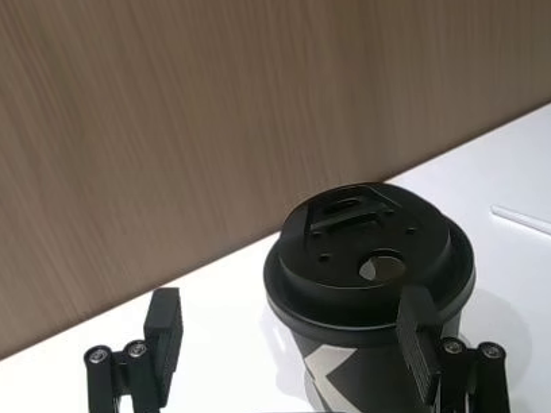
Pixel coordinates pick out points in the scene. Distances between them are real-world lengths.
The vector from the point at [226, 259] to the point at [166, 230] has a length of 62 mm.
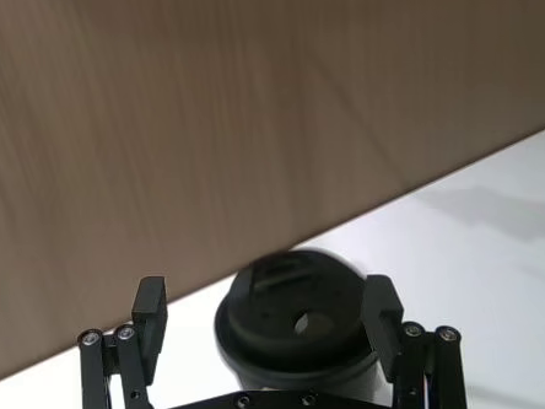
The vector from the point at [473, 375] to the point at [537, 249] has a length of 156 mm.
